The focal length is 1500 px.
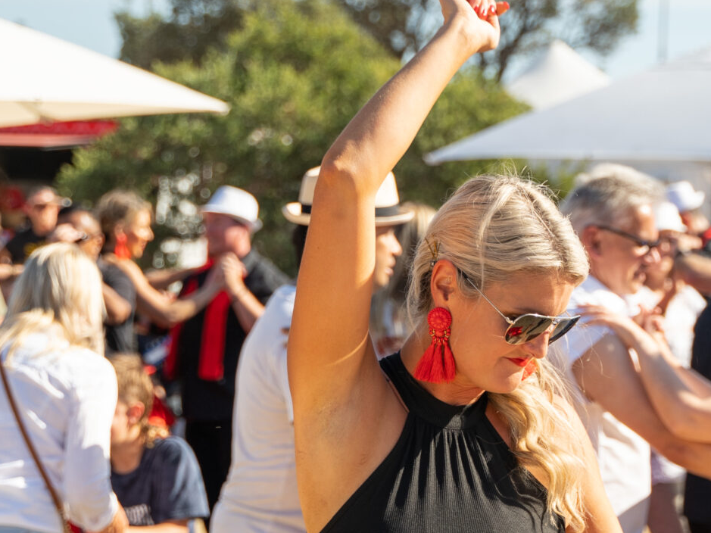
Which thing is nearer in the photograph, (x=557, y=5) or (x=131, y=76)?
(x=131, y=76)

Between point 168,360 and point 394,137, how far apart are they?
18.1 feet

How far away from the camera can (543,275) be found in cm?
219

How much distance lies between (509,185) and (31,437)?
216cm

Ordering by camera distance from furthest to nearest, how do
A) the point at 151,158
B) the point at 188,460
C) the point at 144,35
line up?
the point at 144,35 > the point at 151,158 > the point at 188,460

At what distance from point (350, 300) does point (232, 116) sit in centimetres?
1425

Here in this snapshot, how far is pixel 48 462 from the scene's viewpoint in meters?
4.03

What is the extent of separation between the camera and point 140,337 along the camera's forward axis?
8989 millimetres

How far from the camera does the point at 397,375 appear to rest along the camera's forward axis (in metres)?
2.27

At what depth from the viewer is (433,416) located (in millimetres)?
2219

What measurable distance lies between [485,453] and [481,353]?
151 mm

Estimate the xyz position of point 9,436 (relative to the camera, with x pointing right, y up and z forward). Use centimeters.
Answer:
(-90, -45, 403)

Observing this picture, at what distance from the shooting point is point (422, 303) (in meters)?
2.34

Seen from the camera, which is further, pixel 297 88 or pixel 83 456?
pixel 297 88

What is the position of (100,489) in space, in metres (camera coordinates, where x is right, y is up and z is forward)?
(-0.66, -0.58, 3.96)

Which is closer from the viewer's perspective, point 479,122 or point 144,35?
point 479,122

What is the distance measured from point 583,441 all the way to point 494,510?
0.78 feet

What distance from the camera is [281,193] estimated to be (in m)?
16.5

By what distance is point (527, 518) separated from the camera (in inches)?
86.3

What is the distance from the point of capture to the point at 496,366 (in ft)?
7.23

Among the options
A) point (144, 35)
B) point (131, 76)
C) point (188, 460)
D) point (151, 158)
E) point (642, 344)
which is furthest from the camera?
point (144, 35)

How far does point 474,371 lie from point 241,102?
46.9 feet

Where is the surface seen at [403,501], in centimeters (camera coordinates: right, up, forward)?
(7, -33, 213)
